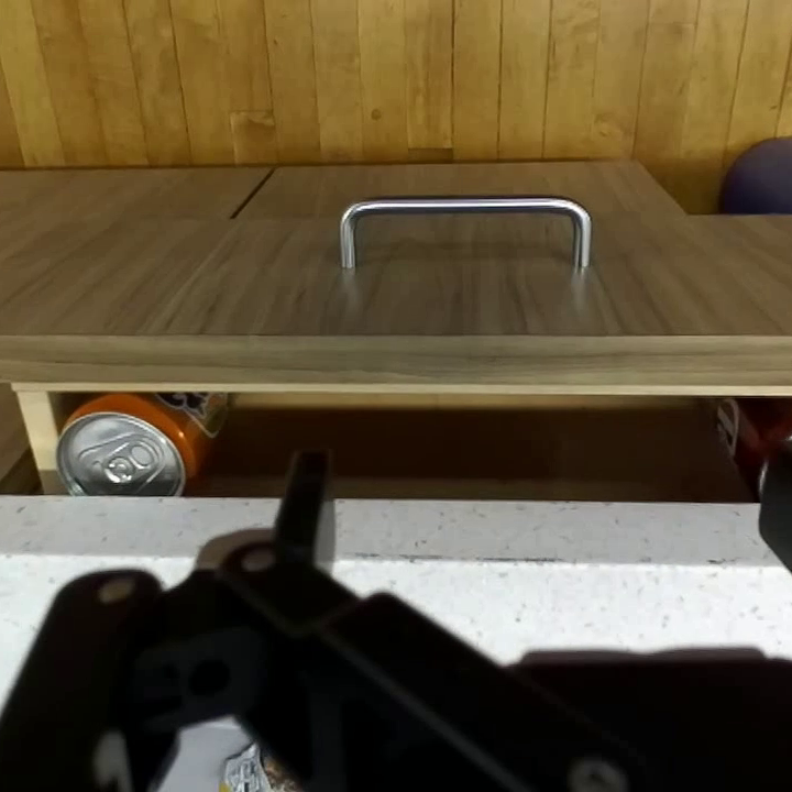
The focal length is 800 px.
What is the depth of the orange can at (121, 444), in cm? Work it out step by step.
Actual size ≈ 6.1 cm
Opposite edges: (58, 444), (211, 444)
Apparent size = 211 - 58 = 153 px
Distance from the camera = focal length * actual size / apparent size = 800 * 6.1 / 153 = 31.9 cm
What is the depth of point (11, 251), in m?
0.710
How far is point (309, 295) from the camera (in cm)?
32.9
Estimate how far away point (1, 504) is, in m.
0.315
